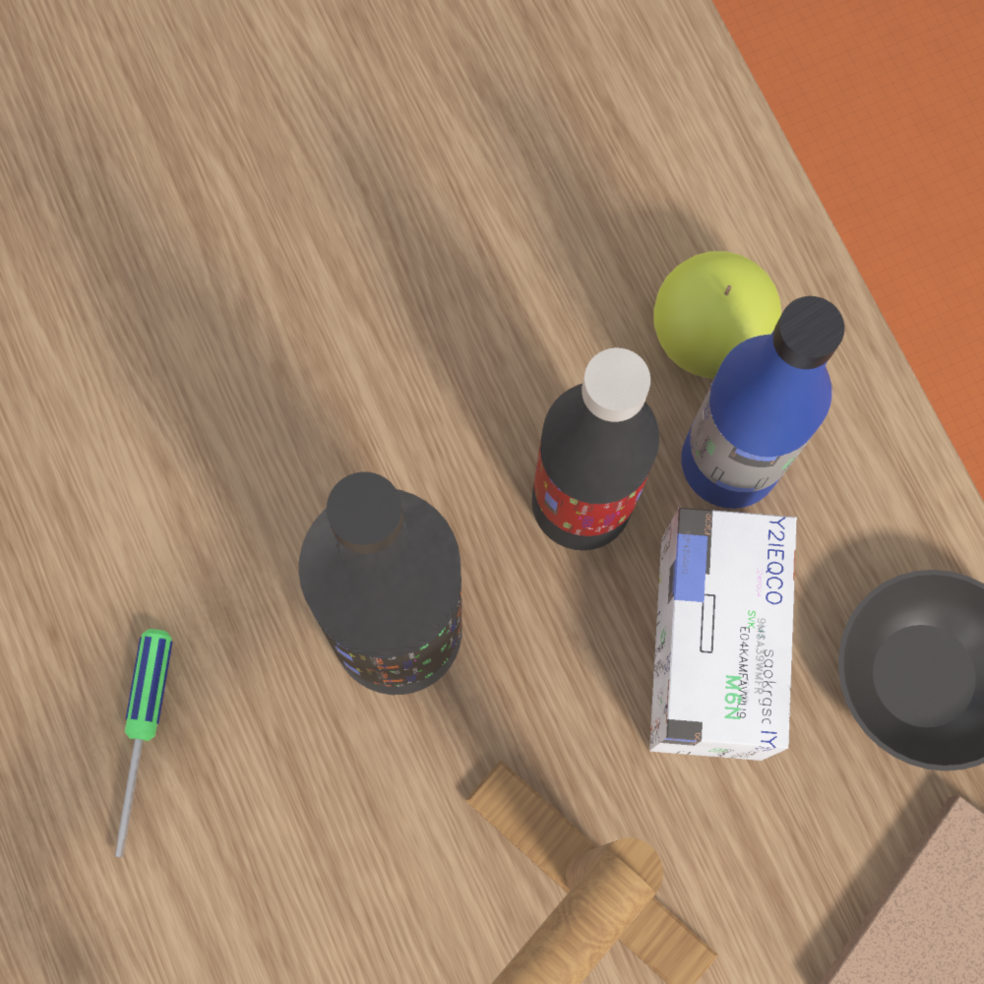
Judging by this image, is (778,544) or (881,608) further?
(881,608)

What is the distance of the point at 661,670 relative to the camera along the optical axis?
0.88m

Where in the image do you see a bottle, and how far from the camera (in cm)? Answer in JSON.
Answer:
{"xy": [764, 406], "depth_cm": 78.5}

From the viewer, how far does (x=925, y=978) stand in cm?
85.6

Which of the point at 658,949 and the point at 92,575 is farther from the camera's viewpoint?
the point at 92,575

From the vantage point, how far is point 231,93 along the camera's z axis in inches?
39.48

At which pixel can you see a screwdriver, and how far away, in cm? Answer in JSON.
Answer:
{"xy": [144, 710], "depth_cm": 88.9}

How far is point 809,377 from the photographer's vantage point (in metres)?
0.75

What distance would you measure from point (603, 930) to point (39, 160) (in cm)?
61.3

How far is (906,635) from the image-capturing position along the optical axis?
920 millimetres

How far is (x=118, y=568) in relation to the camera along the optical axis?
3.040 ft

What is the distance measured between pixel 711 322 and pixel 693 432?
0.06 m

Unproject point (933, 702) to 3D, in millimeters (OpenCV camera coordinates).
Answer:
(254, 121, 910)

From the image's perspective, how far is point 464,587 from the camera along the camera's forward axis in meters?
0.93

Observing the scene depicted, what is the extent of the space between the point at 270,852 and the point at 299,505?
0.20 metres

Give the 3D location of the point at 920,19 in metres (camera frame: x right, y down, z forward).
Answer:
(0.550, -0.607, 2.029)

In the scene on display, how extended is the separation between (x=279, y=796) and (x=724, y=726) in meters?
0.26

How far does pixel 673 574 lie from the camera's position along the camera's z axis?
85.7 centimetres
